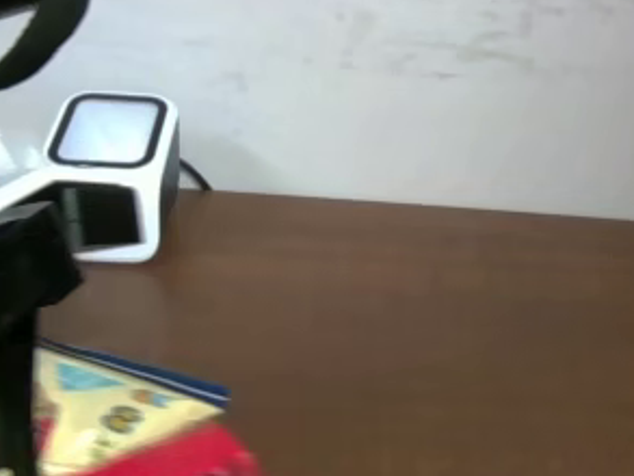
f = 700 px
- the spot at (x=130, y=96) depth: 551 mm.
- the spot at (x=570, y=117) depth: 595 mm.
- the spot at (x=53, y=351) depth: 388 mm.
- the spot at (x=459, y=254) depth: 547 mm.
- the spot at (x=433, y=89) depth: 591 mm.
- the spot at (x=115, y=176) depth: 485 mm.
